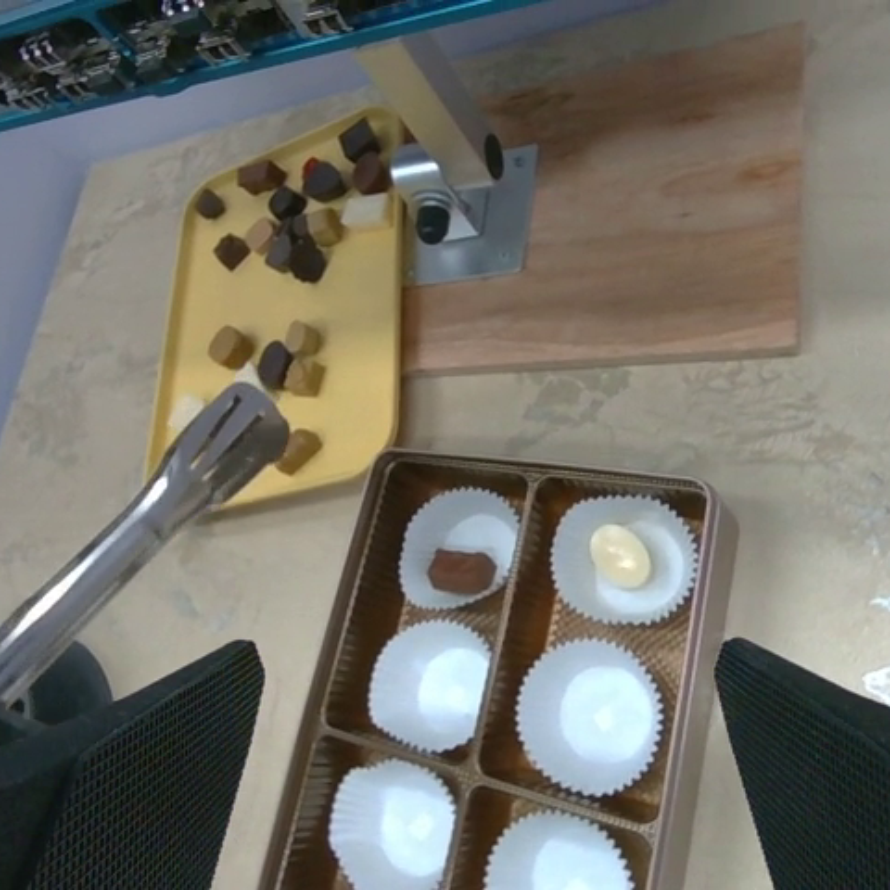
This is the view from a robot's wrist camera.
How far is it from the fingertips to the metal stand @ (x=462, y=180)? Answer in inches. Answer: The metal stand @ (x=462, y=180) is 15.9 inches away.
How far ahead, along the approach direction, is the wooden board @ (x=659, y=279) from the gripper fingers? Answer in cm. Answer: The wooden board @ (x=659, y=279): 33.9 centimetres.
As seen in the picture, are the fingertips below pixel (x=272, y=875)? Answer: No.
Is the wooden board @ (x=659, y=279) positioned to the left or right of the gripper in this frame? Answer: Right.
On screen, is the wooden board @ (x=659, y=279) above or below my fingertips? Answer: The wooden board @ (x=659, y=279) appears above the fingertips in the shot.
